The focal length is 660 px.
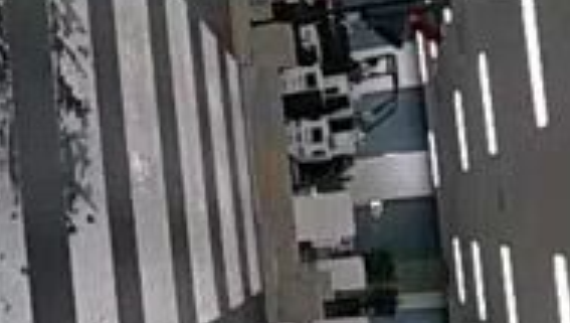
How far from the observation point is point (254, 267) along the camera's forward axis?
616.0cm

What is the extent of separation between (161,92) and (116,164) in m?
0.997

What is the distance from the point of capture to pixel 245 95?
6790 millimetres

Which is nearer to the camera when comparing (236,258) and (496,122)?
(236,258)

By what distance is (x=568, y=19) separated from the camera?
17.948 ft

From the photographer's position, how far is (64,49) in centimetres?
256.1

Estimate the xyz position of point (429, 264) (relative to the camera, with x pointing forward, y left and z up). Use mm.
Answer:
(14646, -3051, -2241)

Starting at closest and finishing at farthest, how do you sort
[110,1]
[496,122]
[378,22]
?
1. [110,1]
2. [378,22]
3. [496,122]

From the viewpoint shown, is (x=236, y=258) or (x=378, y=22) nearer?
(x=236, y=258)

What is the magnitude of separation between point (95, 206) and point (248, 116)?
422.6cm

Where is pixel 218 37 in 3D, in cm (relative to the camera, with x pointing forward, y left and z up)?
(574.8, 59.1, 106.1)

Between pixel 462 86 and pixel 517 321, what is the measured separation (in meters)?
3.663

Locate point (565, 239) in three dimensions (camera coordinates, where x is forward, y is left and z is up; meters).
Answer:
(6.051, -2.381, -0.696)

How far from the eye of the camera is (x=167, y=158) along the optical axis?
148.11 inches

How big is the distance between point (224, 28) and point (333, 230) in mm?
3788

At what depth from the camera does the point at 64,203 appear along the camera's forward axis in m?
2.384

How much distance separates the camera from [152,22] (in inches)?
151.46

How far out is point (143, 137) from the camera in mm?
3394

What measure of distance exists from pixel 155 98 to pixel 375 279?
11.748m

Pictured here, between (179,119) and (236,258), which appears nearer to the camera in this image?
(179,119)

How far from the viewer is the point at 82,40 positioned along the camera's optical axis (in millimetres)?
2764

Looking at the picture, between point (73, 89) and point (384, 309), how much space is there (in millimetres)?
12987

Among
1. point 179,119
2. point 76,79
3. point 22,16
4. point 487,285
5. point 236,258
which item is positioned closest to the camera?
point 22,16
